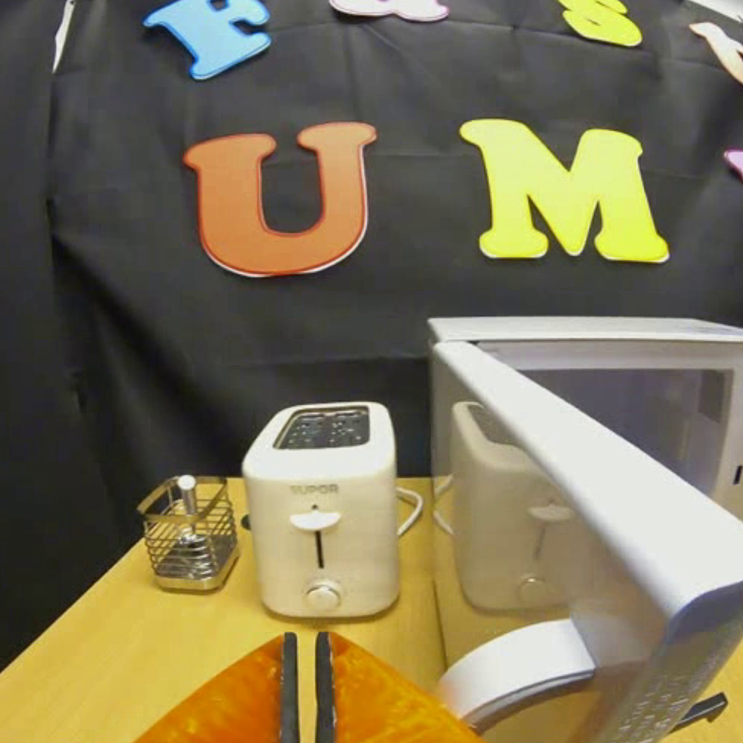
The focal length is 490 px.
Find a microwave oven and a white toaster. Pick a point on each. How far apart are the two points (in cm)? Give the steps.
Microwave oven: pixel (612, 586), depth ≈ 9.5 cm
White toaster: pixel (322, 503), depth ≈ 34.1 cm
Gap in the image plane ≈ 7.0 cm
Depth gap = 34.1 − 9.5 = 24.6 cm
Total distance = √(gap in the image plane² + depth gap²) = √(7.0² + 24.6²) = 25.6 cm
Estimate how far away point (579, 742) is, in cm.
9.8
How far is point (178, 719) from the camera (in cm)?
8.8
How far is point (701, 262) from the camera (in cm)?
60.6
